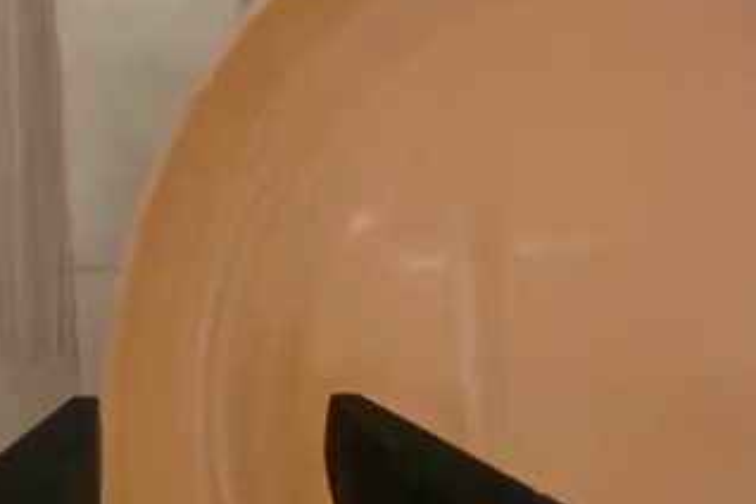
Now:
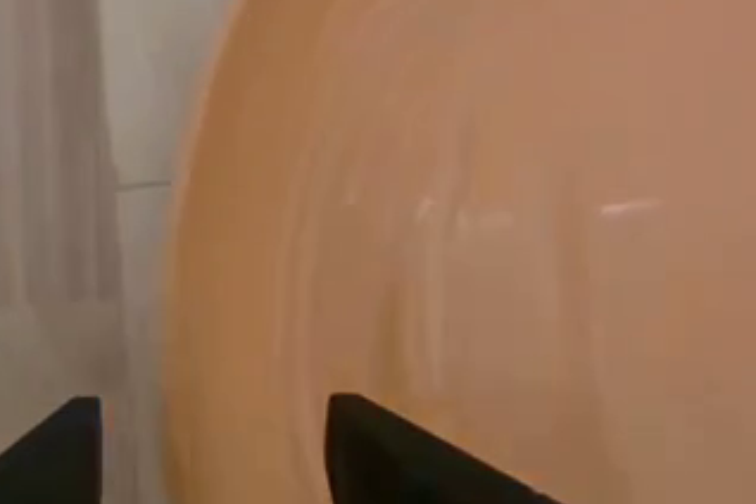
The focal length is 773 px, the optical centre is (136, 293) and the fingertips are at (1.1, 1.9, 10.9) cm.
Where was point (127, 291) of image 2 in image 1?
[82, 351]
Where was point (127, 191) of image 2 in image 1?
[84, 273]
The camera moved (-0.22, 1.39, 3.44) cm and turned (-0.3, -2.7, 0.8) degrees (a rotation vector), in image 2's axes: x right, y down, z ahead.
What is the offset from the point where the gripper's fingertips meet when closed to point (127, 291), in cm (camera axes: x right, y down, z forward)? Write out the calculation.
In image 1: (82, 351)
Lens distortion: small
Without the rotation = (82, 351) rotated by (0.3, 2.7, -0.8) degrees = (119, 347)
Parallax in y = 347 − 291 = 56 px
Pixels from centre = 347 − 293 = 54 px
Depth = (focal length × move down − pixels from centre × move ahead) ÷ parallax = (773 × 1.39 − 54 × 3.44) ÷ 56 = (1074.47 − 185.76) ÷ 56 = 888.71 ÷ 56 = 15.9 cm
Right of the camera = (x − centre x) × depth ÷ focal length = (127 − 136) × 15.9 ÷ 773 = -0.2 cm
Down from the camera = (y − centre y) × depth ÷ focal length = (291 − 293) × 15.9 ÷ 773 = 0.0 cm
Offset = (right, down, depth) − fingertips = (-0.2, 0.0, 15.9) − (1.1, 1.9, 10.9) = (-1.3, -1.9, 5.0) cm
Between the fingers? no
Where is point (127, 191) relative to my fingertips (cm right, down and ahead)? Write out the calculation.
In image 1: (84, 273)
Lens distortion: small
Without the rotation = (84, 273) rotated by (0.3, 2.7, -0.8) degrees = (120, 269)
Parallax in y = 269 − 191 = 78 px
Pixels from centre = 269 − 293 = -24 px
Depth = (focal length × move down − pixels from centre × move ahead) ÷ parallax = (773 × 1.39 − (-24) × 3.44) ÷ 78 = (1074.47 − (-82.56)) ÷ 78 = 1157.03 ÷ 78 = 14.8 cm
Right of the camera = (x − centre x) × depth ÷ focal length = (127 − 136) × 14.8 ÷ 773 = -0.2 cm
Down from the camera = (y − centre y) × depth ÷ focal length = (191 − 293) × 14.8 ÷ 773 = -2.0 cm
Offset = (right, down, depth) − fingertips = (-0.2, -2.0, 14.8) − (1.1, 1.9, 10.9) = (-1.3, -3.9, 3.9) cm
Between the fingers? no
